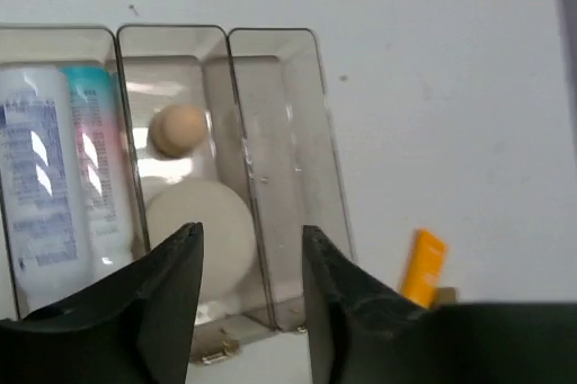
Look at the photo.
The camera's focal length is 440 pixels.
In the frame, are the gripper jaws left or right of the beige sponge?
right
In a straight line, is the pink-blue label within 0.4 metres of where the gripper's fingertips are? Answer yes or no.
yes
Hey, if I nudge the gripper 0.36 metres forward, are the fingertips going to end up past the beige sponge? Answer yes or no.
yes
